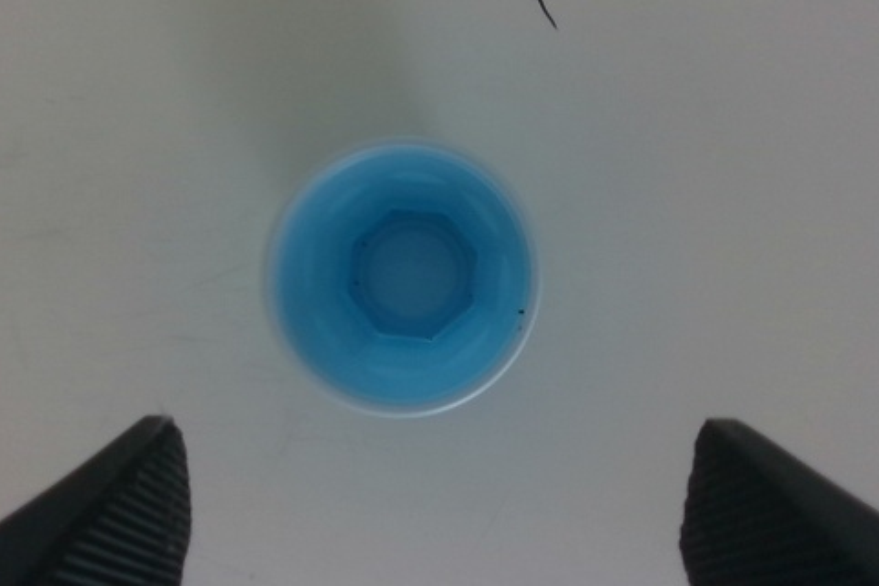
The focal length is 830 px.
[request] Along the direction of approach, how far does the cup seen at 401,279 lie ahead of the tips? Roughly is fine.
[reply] Approximately 18 cm.
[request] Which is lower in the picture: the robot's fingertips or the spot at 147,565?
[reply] The spot at 147,565.
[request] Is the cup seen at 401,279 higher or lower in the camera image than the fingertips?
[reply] Higher.
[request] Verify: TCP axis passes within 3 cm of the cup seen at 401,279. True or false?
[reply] False
